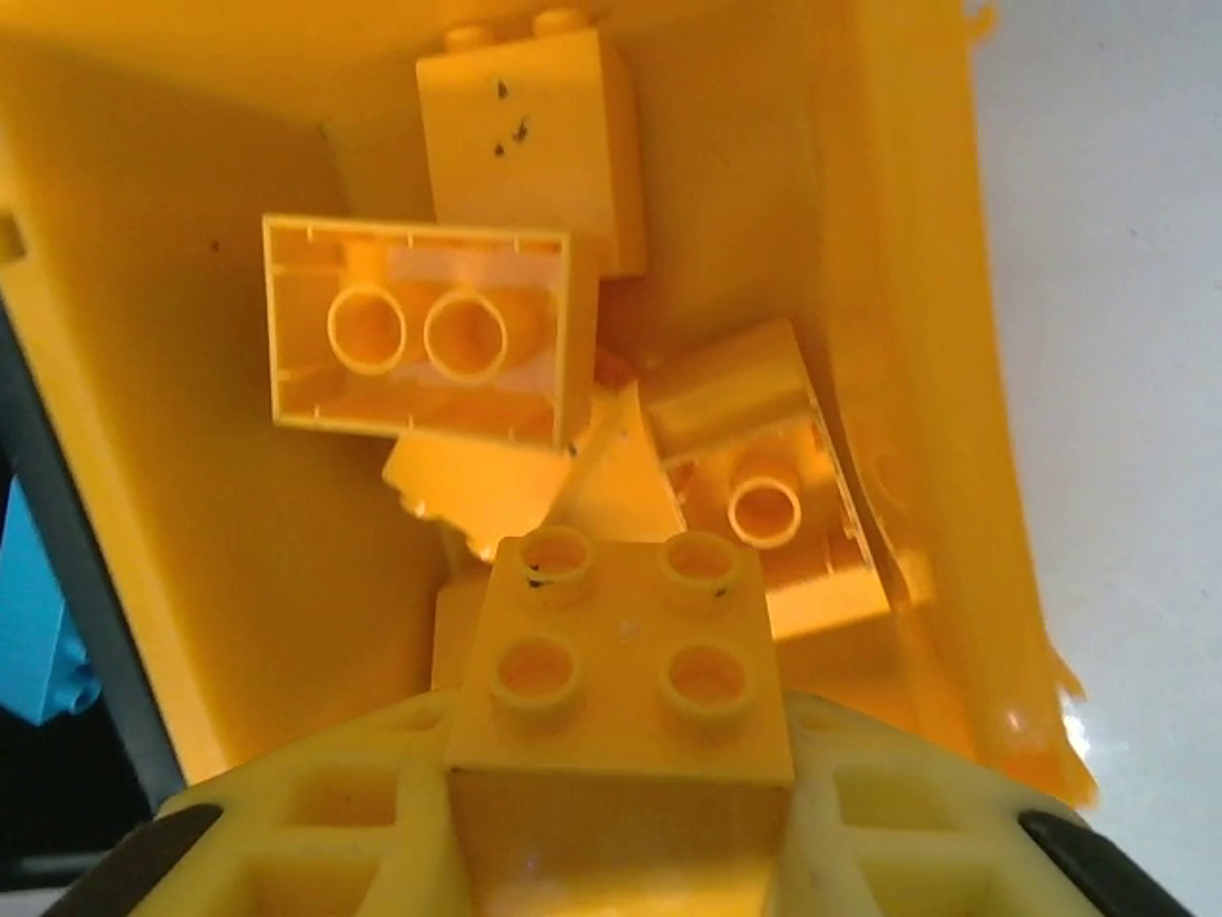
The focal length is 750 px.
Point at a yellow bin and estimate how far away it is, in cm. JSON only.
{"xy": [808, 134], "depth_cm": 14.2}
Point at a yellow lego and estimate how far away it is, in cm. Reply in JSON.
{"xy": [527, 119], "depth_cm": 12.2}
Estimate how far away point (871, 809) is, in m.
0.071
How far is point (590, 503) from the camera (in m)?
0.170
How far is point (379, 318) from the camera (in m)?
0.120
